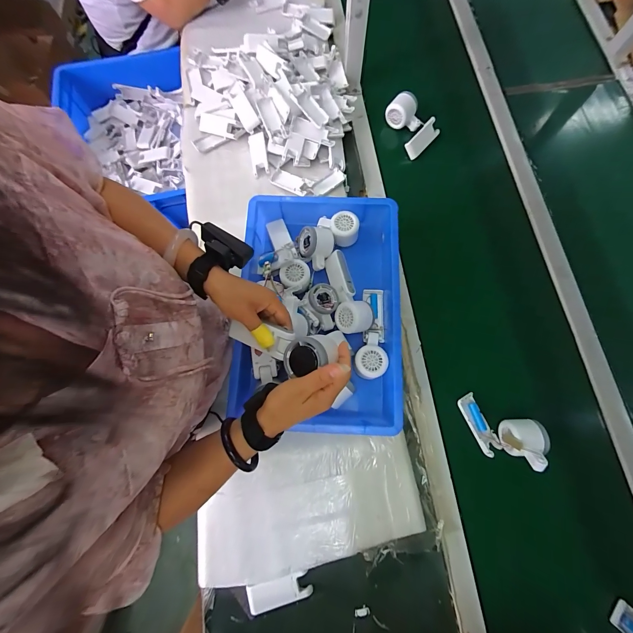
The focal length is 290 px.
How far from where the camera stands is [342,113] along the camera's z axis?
0.653 metres

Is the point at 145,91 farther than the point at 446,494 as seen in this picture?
Yes

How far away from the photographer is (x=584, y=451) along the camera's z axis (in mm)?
607

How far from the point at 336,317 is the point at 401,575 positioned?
0.449 metres

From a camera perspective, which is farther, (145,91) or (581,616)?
(145,91)

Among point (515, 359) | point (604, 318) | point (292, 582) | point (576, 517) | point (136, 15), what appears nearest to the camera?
point (292, 582)

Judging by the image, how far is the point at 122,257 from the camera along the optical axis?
280 mm

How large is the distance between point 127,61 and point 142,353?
108.6 centimetres

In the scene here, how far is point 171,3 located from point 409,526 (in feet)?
4.373

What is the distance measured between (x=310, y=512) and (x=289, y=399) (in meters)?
0.286

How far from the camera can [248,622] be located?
0.460 meters

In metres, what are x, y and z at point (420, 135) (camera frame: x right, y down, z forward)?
(0.237, -0.411, 0.657)

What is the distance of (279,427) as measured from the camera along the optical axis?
1.121 ft

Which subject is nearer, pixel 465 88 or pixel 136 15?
pixel 465 88

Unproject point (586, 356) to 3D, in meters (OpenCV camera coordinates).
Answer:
(0.530, 0.079, 0.565)

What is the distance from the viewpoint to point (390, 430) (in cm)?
45.9

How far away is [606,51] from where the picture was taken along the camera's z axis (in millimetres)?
763

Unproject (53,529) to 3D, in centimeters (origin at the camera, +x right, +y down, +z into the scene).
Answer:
(-17.5, 14.2, 19.2)

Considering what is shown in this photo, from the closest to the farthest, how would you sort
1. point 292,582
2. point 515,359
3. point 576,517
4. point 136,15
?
point 292,582 < point 576,517 < point 515,359 < point 136,15

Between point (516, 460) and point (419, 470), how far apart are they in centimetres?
29.2

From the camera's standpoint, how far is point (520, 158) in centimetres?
70.3

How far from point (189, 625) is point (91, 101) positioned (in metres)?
1.456

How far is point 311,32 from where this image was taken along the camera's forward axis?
0.757 metres
